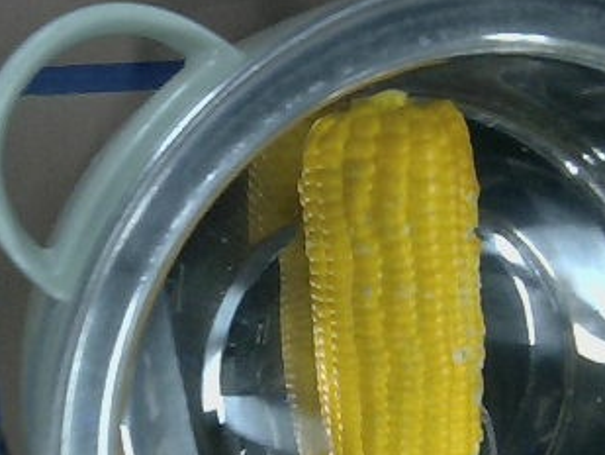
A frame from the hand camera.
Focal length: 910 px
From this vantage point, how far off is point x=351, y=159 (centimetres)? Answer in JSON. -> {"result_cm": 24.3}
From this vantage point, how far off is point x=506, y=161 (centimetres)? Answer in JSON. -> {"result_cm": 31.0}
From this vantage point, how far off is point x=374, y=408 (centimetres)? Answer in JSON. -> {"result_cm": 24.7}
